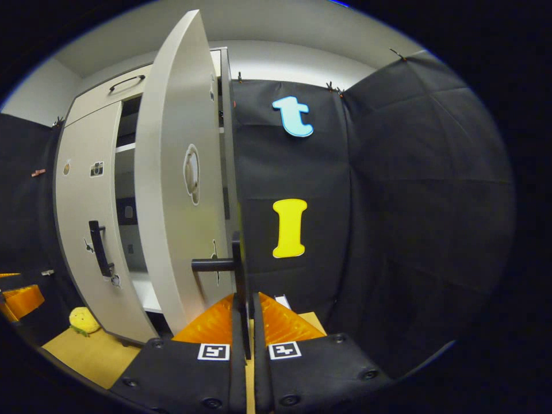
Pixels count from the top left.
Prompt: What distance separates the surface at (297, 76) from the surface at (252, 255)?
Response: 1.194 m

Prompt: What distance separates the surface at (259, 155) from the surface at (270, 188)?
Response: 0.175 m

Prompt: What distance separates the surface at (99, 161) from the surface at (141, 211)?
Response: 0.332 m

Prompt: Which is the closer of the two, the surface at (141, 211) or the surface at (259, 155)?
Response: the surface at (141, 211)

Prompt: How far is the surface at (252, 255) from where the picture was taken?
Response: 0.809 m

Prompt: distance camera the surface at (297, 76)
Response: 0.861 m

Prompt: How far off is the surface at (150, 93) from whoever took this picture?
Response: 0.074 m

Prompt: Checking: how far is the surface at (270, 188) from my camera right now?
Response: 0.807 m

